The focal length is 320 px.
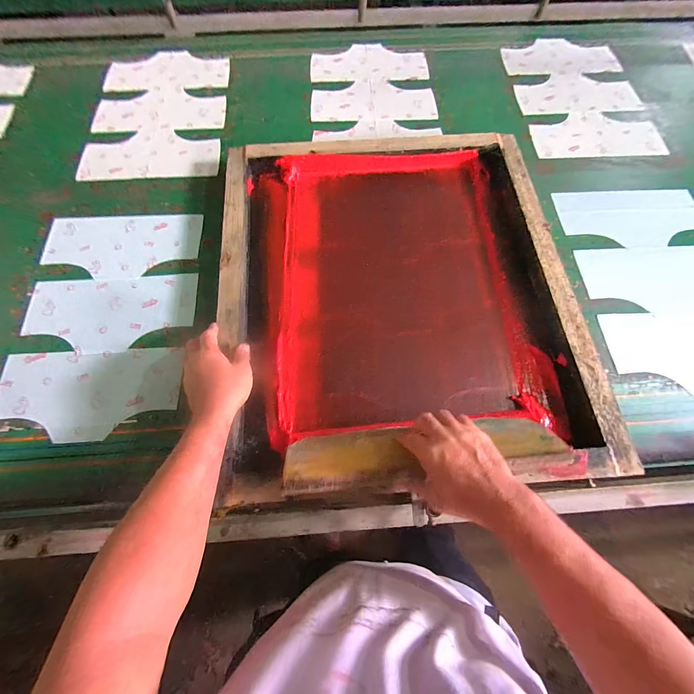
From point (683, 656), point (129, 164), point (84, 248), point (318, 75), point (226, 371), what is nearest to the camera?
point (683, 656)

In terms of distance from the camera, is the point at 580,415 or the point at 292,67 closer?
the point at 580,415

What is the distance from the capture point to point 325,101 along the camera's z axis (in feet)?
2.750

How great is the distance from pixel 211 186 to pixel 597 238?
2.737 ft

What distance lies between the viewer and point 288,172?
0.722 metres

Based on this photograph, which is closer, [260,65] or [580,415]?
[580,415]

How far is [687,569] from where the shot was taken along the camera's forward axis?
1378 millimetres

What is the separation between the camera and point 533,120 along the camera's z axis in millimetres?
823

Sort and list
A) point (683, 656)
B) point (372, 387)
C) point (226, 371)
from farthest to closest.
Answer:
point (372, 387), point (226, 371), point (683, 656)

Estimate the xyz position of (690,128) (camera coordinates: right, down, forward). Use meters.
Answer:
(0.863, -0.547, 0.809)

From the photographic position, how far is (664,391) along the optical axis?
21.78 inches

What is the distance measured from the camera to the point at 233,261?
60.1cm

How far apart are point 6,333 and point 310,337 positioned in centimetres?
61.4

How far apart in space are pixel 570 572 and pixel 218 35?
4.837ft

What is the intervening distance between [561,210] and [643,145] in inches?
12.12

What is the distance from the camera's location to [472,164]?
0.729m

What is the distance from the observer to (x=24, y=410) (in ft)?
1.813

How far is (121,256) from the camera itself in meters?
0.663

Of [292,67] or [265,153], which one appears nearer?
[265,153]

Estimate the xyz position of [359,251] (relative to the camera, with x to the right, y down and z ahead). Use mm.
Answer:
(26, -198, 666)

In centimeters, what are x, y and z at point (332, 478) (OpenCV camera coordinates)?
(-1.8, 17.0, 41.7)

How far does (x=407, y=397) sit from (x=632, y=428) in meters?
0.387

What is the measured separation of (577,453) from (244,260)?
63.7cm
